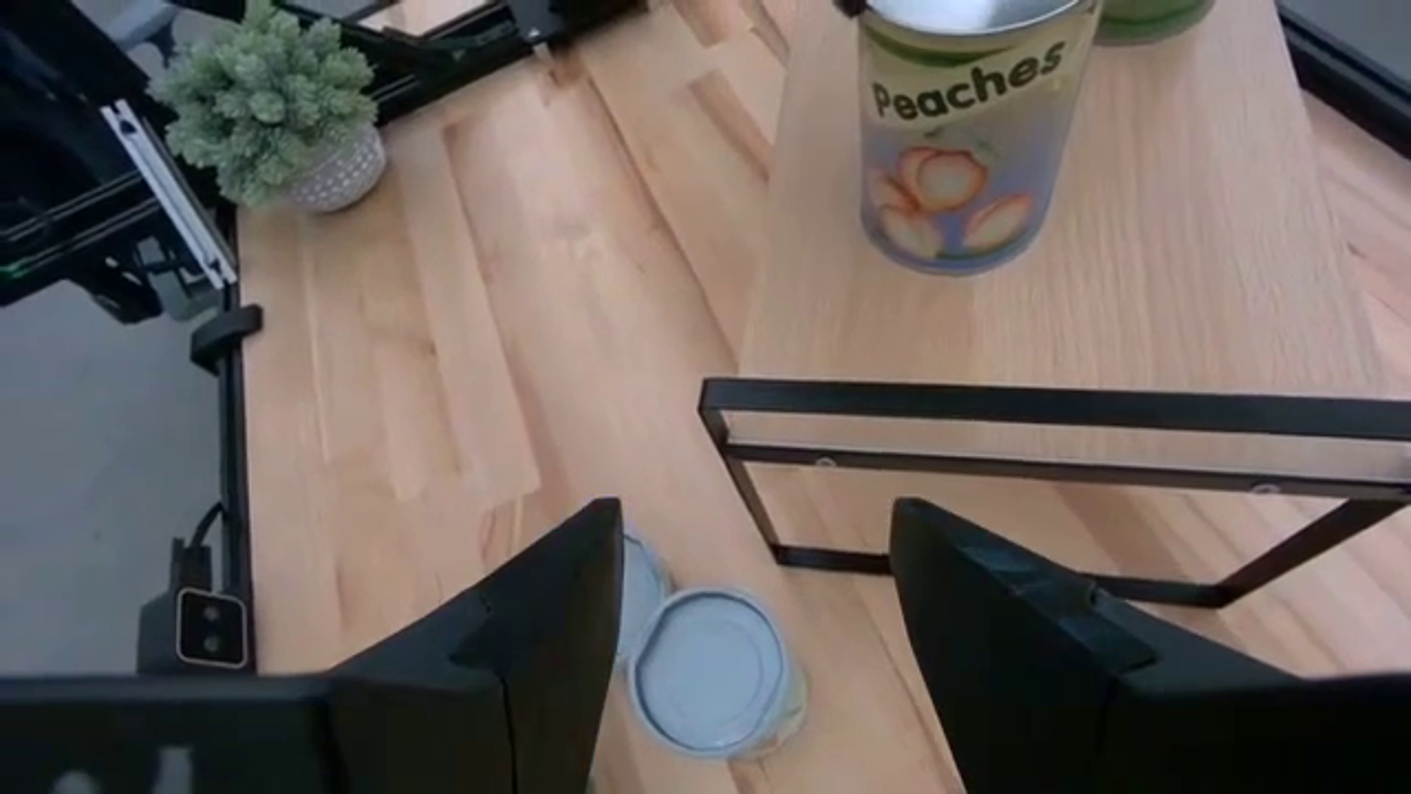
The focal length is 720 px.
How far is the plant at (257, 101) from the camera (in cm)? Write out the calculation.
Physical span ~ 14.0 cm
Opposite edges: (185, 158), (338, 38)
Apparent span = sqrt((338 - 185)**2 + (158 - 38)**2) = 194 px
Distance = focal length * physical span / apparent span = 720 * 14.0 / 194 = 52.0 cm
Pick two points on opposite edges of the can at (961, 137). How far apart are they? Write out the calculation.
Physical span ~ 6.1 cm
Opposite edges: (863, 137), (1065, 137)
Apparent span = 1065 - 863 = 202 px
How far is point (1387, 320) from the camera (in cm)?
36.1
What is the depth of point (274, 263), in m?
0.583
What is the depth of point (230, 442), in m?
0.502
